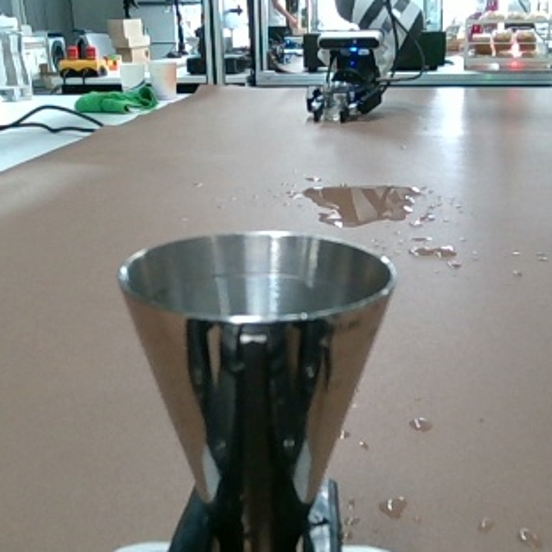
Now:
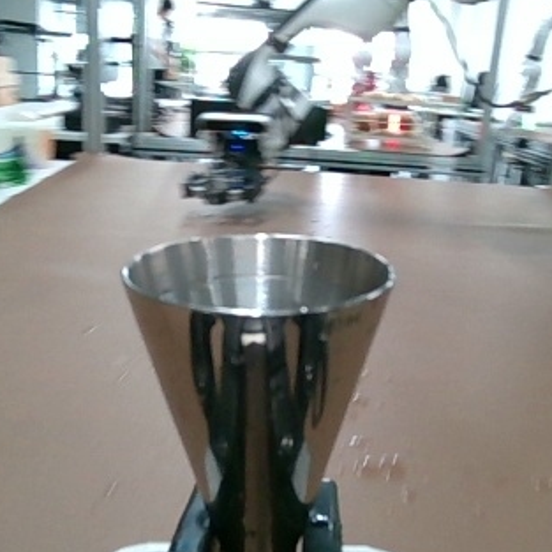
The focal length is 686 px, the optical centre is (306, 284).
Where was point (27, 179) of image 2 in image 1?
[155, 105]
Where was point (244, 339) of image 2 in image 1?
moved
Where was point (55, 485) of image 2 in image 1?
hidden
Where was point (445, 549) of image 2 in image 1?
[479, 294]
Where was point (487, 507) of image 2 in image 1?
[527, 274]
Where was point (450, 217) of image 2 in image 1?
out of view
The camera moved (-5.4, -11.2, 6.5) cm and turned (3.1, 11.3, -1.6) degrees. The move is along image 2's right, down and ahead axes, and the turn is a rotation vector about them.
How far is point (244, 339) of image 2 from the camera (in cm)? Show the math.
Match in image 1: it moved, so can't triangulate
Estimated depth ≈ 9.9 cm
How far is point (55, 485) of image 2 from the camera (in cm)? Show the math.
Match in image 1: hidden, so can't triangulate
Estimated depth ≈ 39.4 cm
